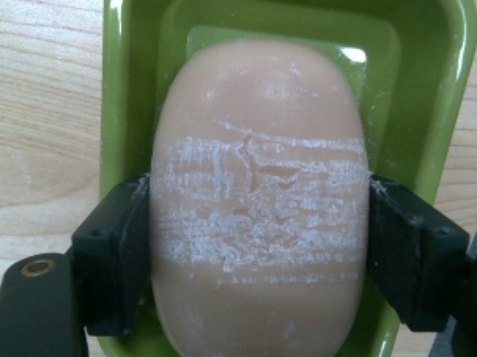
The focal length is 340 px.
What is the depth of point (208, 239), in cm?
7.9
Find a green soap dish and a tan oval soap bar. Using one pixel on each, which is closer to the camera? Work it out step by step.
Green soap dish: pixel (399, 43), depth ≈ 10.9 cm
Tan oval soap bar: pixel (260, 169), depth ≈ 7.6 cm
Depths: 7.6 < 10.9
Closer to the camera: tan oval soap bar
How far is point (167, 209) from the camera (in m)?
0.082
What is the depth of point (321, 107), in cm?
8.1
